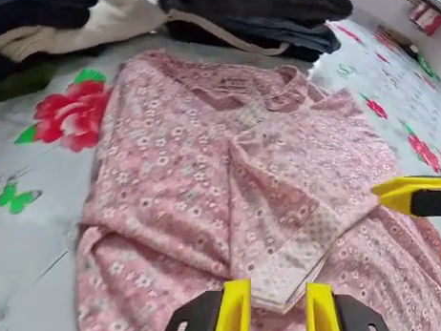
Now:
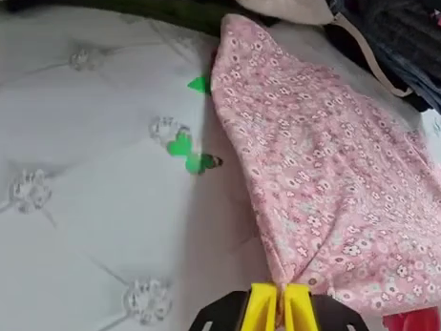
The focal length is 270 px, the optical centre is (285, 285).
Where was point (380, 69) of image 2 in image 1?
[239, 39]
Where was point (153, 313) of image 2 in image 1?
out of view
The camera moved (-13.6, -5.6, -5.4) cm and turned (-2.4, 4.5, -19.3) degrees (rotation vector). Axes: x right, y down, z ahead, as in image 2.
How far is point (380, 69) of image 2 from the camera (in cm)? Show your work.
In image 1: (239, 39)
Lens distortion: too large to triangulate
Depth by eye: about 39.2 cm
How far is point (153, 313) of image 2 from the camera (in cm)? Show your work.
In image 1: out of view, so can't triangulate
Depth by eye: about 16.7 cm
